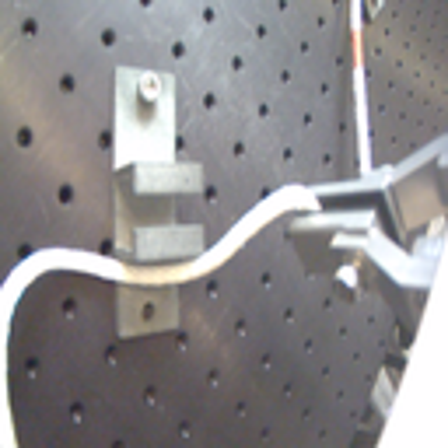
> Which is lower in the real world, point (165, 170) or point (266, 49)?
point (266, 49)
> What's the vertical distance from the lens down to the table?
15.3 cm
